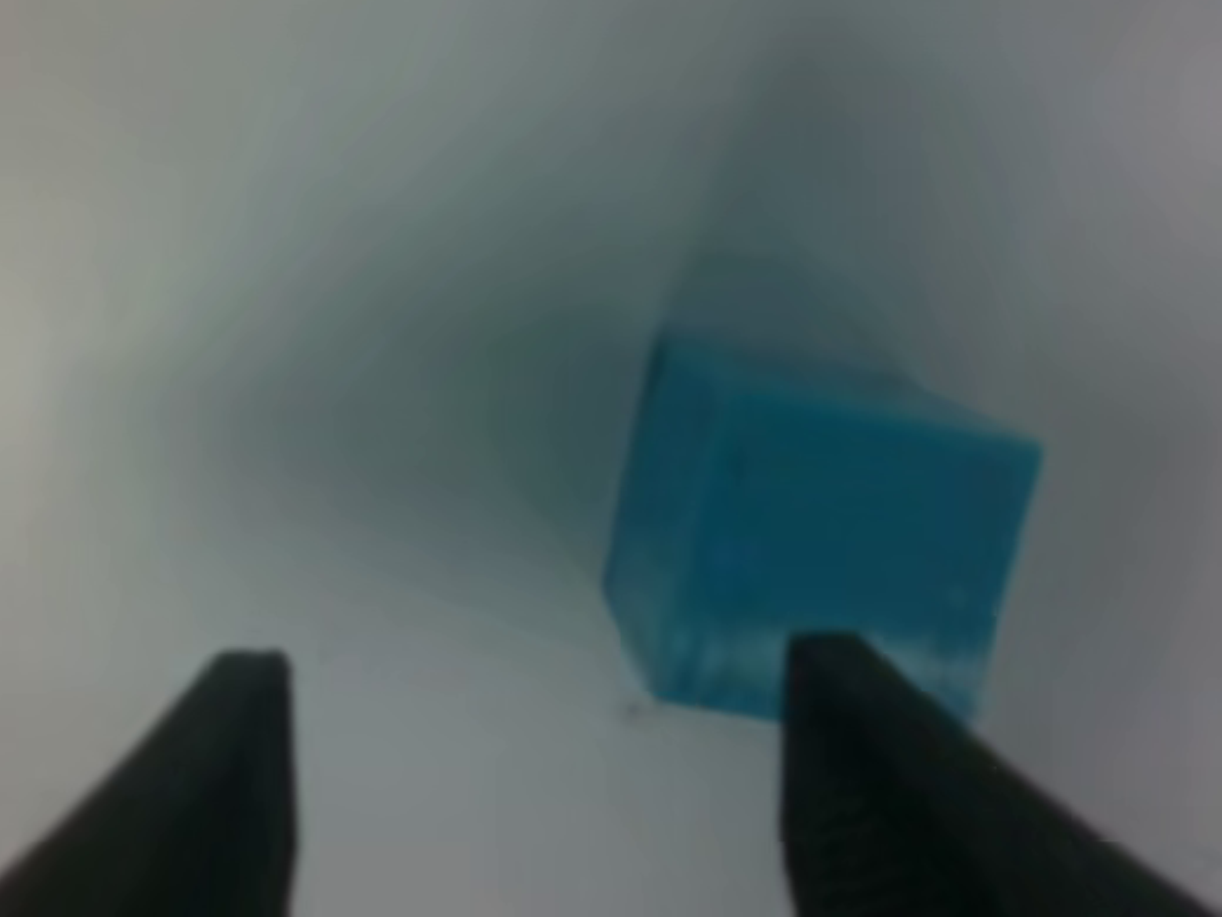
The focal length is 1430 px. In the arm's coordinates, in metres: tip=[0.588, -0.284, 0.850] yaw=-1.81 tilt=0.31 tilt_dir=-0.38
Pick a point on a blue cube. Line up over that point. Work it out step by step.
Blue cube: pixel (795, 494)
Where the gripper would land: (443, 506)
Offset right in the image ~ 0.039 m
Offset up in the image ~ 0.009 m
Image right, in the arm's axes = (cos(yaw), sin(yaw)) = (cos(-1.81), sin(-1.81)) = (-0.237, -0.972)
Image up, in the arm's axes = (-sin(yaw), cos(yaw)) = (0.972, -0.237)
Move = offset right * image right + offset up * image up = 0.039 * (-0.237, -0.972) + 0.009 * (0.972, -0.237) = (0.000, -0.040) m
New position = tip + move = (0.588, -0.284) + (0.000, -0.040) = (0.588, -0.324) m
Distance to move = sqrt(0.000**2 + (-0.040)**2) = 0.040 m
Lined up already (within 0.02 m)? 0.040 >= 0.02, so no
